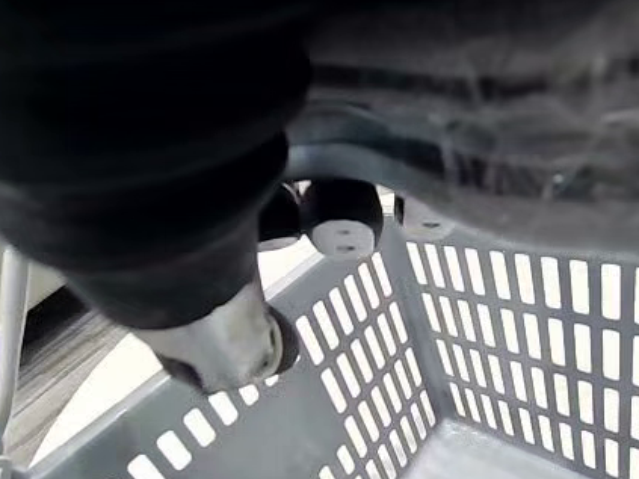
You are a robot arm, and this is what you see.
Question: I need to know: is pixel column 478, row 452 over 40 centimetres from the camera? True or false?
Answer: False.

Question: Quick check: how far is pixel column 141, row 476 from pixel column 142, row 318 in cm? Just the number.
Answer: 13.7

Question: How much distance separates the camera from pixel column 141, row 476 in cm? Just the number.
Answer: 17.9

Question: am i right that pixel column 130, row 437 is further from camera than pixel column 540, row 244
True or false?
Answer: True.

